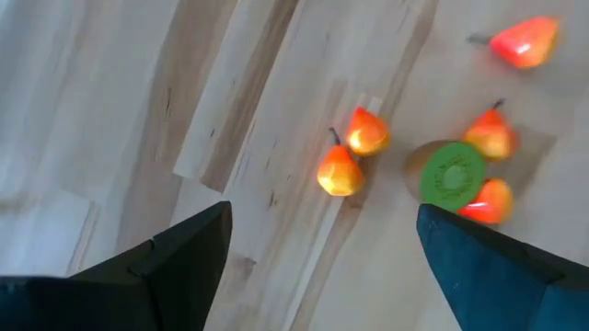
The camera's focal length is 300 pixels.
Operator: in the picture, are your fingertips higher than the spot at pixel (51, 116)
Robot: No.
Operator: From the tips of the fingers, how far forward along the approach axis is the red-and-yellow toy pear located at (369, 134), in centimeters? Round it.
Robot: Around 10 cm forward.
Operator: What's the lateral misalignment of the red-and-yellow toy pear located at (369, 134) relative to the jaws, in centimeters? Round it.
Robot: Maybe 4 cm to the right.
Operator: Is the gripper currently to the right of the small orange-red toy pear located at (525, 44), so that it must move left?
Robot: no
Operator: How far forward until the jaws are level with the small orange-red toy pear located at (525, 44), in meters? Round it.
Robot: About 0.11 m.
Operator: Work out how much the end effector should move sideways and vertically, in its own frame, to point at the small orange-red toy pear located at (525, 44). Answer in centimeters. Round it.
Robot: It's 14 cm to the right and 7 cm up.
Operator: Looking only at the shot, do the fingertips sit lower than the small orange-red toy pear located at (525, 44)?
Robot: Yes.
